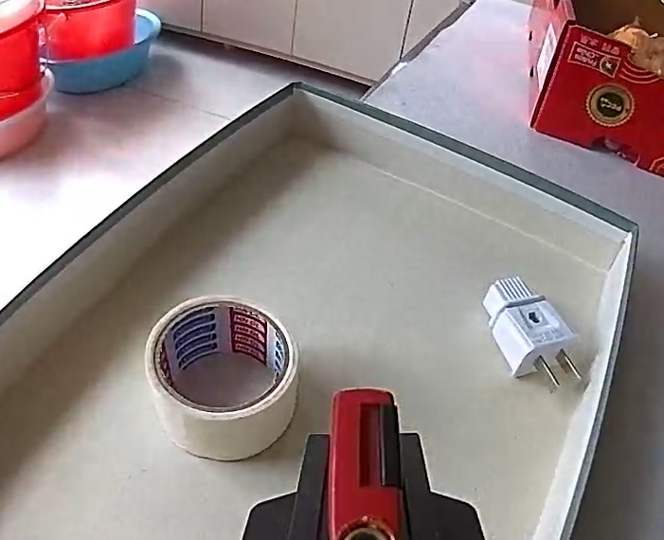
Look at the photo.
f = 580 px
Comparing pixel <28, 423> and pixel <556, 243>, the smaller distance from the camera belongs to pixel <28, 423>.
From where the picture was taken, pixel <273, 360> is about 213 mm away.
Of the two, pixel <321, 142> and pixel <47, 506>, the one nearest the camera is pixel <47, 506>.
Measured from the camera, the farther of pixel <362, 39> and pixel <324, 456> is pixel <362, 39>.
